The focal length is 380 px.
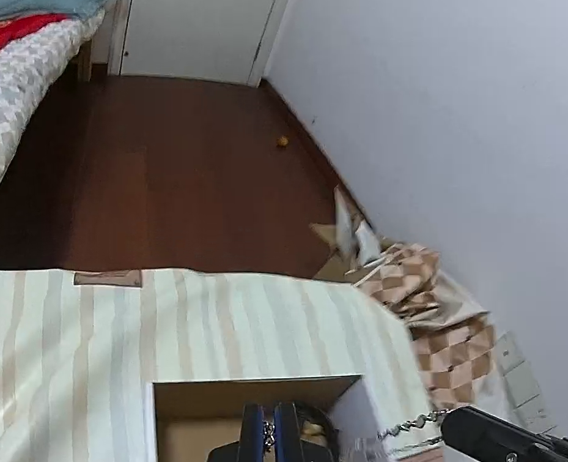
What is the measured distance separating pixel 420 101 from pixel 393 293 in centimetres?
69.4

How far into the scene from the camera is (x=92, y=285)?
0.342m

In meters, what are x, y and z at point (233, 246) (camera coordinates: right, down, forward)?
(-0.152, 0.045, 1.138)

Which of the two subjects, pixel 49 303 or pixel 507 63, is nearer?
pixel 49 303

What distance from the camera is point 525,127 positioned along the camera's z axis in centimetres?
75.7

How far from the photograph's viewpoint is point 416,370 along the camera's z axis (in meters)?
0.397

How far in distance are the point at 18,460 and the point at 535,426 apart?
95.8 centimetres

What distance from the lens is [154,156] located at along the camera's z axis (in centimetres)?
137.6

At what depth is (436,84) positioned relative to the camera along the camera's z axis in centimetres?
102.8

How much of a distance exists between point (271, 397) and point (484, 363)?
638 millimetres

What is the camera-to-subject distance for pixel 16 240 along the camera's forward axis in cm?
87.9

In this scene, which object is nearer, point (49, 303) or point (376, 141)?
point (49, 303)

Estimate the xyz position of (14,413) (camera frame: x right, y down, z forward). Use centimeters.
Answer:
(-21.8, 13.4, 21.7)

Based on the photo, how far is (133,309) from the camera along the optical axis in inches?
13.27

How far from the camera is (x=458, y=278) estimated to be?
3.111ft

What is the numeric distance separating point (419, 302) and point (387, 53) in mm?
935

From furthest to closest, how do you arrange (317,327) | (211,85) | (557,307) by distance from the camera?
(211,85) > (557,307) > (317,327)

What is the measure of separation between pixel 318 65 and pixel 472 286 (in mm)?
1271

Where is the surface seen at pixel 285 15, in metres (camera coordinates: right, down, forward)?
(0.023, -1.317, 2.005)

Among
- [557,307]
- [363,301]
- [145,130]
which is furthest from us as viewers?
[145,130]

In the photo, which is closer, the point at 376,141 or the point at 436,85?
the point at 436,85

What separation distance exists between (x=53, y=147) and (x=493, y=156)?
1.476 meters

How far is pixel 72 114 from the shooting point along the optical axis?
4.829 ft
